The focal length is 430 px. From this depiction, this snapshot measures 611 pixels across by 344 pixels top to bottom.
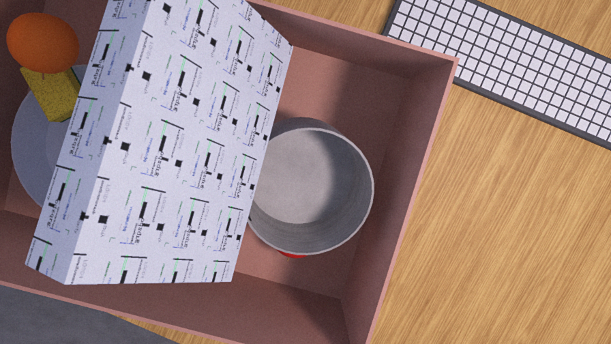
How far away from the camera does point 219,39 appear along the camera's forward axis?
1.364ft

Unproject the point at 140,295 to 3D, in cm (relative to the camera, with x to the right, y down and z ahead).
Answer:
(-21.8, 16.4, 56.9)

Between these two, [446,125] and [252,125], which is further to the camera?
[446,125]

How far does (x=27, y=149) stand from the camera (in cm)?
66.5

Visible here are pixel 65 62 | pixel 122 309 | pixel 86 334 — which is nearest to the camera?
pixel 122 309

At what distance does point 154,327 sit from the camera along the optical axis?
2.471 ft

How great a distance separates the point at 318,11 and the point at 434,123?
0.307 meters

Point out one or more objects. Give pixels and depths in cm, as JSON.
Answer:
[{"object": "keyboard", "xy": [513, 63], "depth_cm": 68.5}, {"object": "sponge", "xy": [54, 92], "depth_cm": 61.1}, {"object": "pot", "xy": [310, 188], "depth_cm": 63.7}, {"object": "box", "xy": [163, 145], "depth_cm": 37.8}]

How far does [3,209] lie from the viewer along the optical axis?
0.720 meters

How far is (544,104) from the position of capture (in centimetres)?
69.3

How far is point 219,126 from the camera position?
437 millimetres

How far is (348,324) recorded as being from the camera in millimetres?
642

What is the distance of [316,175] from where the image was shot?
0.632m

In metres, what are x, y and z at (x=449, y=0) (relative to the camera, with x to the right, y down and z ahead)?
(0.225, -0.268, 0.672)

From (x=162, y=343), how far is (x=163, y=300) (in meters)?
0.540

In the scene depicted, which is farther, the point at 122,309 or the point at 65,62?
the point at 65,62

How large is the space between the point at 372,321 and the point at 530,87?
1.501ft

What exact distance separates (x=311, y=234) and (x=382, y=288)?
0.136m
